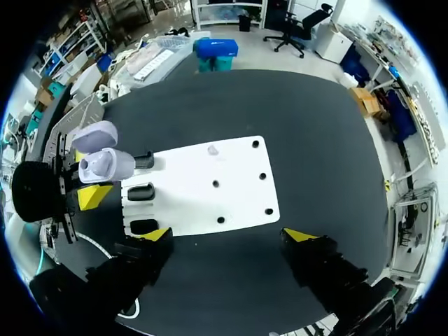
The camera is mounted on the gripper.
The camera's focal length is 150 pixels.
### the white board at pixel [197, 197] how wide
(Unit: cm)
16.0 centimetres.

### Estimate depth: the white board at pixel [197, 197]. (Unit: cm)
24.4 centimetres.

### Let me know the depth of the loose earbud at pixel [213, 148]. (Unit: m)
0.234 metres.

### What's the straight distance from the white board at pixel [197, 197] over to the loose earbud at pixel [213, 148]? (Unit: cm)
8.5 centimetres.

